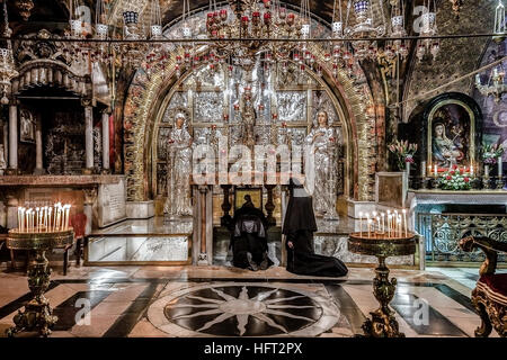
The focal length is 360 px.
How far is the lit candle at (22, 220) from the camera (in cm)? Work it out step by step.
Edges: (22, 206), (21, 231)
Physical size: about 24.6 cm
Size in the image = sqrt((22 - 21)^2 + (231 - 206)^2) = 25 px
Depth = focal length * physical size / size in the image = 360 * 24.6 / 25 = 354.2 cm
